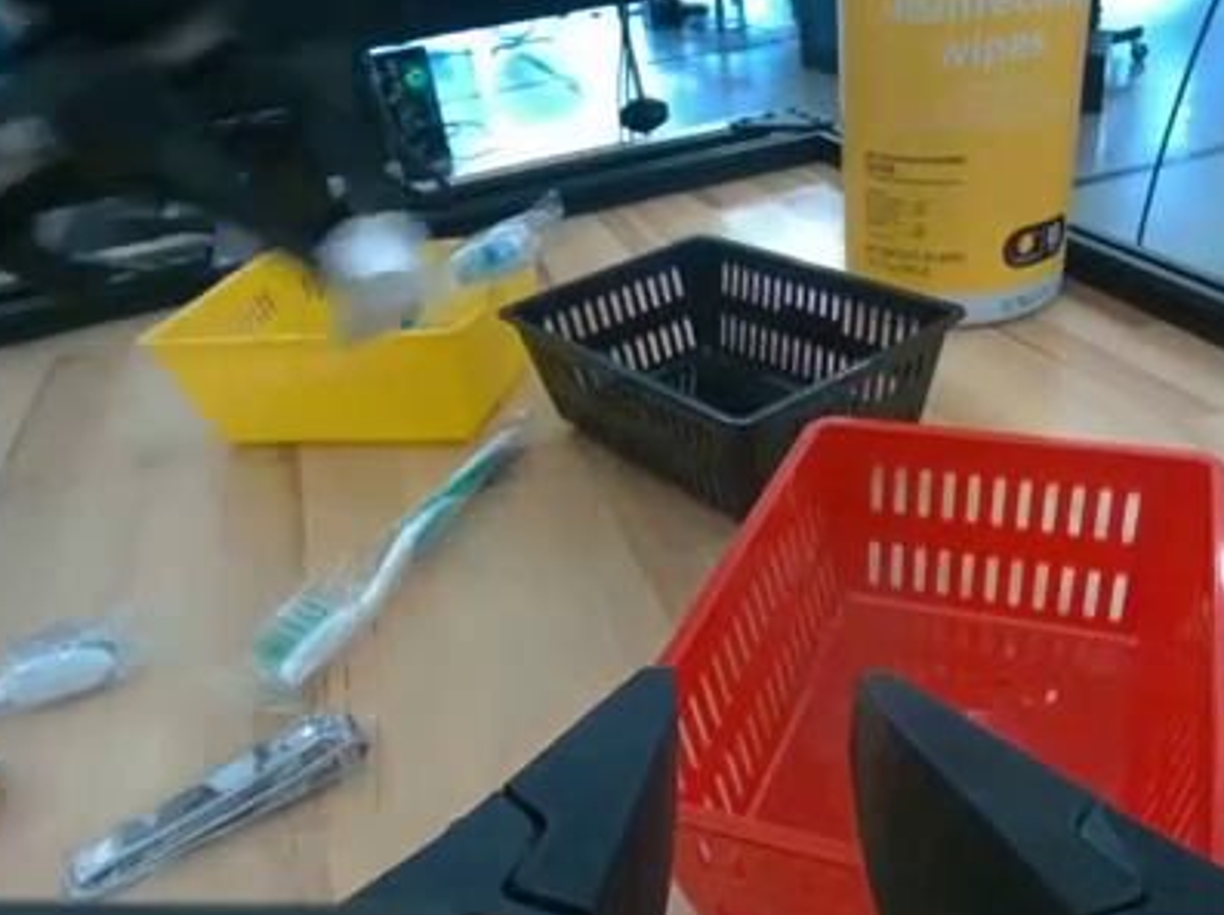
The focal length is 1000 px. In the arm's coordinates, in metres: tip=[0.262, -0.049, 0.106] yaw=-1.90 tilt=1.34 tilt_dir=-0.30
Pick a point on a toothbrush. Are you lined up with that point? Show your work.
Toothbrush: at (337, 605)
Where the gripper would land if lowered straight down: below the image
Offset right in the image ≈ -0.142 m
Offset up in the image ≈ 0.180 m
Image right, in the arm's axes = (cos(yaw), sin(yaw)) = (cos(-1.90), sin(-1.90)) = (-0.323, -0.946)
Image up, in the arm's axes = (-sin(yaw), cos(yaw)) = (0.946, -0.323)
Move = offset right · image right + offset up · image up = -0.142 · (-0.323, -0.946) + 0.180 · (0.946, -0.323) = (0.216, 0.076) m
Target = tip + move = (0.262, -0.049) + (0.216, 0.076) = (0.478, 0.027) m
Length of the move = √(0.216² + 0.076²) = 0.229 m
Lined up (within 0.02 m)? 0.229 ≥ 0.02, so no
